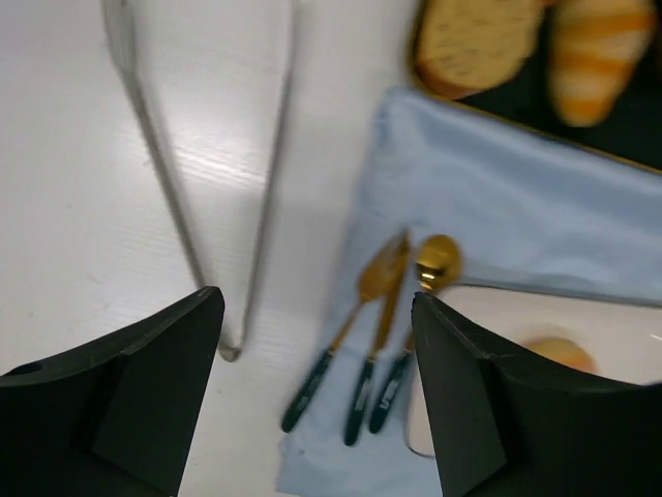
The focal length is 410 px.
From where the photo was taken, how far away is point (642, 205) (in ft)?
1.073

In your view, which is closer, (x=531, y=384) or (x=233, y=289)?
(x=531, y=384)

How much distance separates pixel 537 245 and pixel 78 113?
0.368m

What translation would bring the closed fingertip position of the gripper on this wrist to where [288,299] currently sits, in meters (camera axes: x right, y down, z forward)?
(-0.029, 0.022, 0.180)

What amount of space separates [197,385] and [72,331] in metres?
0.252

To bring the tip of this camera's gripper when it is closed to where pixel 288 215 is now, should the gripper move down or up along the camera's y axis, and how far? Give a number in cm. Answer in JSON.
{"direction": "up", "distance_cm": 4.5}

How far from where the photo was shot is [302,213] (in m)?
0.317

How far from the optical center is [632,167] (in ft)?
1.035

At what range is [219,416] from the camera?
0.345m

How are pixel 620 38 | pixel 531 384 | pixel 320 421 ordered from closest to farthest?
pixel 531 384 < pixel 620 38 < pixel 320 421

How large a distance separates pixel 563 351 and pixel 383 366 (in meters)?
0.151

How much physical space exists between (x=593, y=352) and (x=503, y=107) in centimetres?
22.3

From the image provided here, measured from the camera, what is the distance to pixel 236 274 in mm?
321

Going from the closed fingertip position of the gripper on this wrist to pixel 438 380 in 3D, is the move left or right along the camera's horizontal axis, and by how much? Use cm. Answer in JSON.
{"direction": "right", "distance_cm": 3.6}

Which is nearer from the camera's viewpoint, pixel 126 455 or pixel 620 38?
pixel 126 455

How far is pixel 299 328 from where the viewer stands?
1.100ft

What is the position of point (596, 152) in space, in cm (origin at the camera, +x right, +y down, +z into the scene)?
(20.6, -7.7, 31.2)

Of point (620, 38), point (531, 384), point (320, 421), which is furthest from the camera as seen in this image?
point (320, 421)

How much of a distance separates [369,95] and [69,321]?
0.290 metres

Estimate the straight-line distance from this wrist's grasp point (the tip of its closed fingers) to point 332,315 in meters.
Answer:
0.183

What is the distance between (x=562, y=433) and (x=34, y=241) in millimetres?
355

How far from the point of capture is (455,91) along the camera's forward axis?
27.8 cm

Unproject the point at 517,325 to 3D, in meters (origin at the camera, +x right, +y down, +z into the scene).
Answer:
(0.153, 0.060, 0.332)

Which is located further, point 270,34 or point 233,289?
point 233,289

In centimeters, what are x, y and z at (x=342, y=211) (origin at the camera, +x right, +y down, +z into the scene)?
(0.9, -3.2, 32.0)

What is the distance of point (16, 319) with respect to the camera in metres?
0.311

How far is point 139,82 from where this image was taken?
28.6 centimetres
